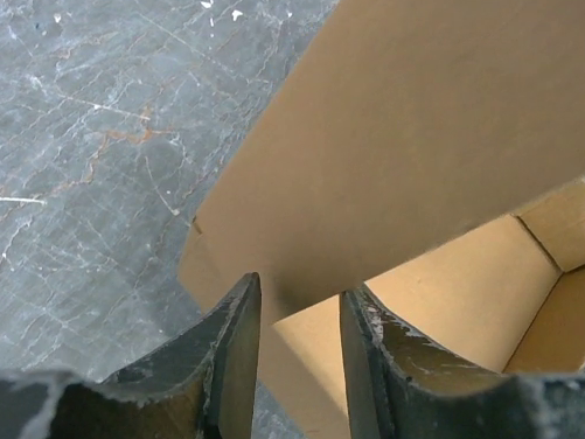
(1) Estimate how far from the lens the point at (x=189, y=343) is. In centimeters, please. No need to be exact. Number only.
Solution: 9
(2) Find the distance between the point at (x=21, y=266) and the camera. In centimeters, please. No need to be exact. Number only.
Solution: 27
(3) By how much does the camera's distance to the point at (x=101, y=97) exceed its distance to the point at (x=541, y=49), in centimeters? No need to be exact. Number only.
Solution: 25
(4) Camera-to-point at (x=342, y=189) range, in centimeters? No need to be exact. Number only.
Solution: 12
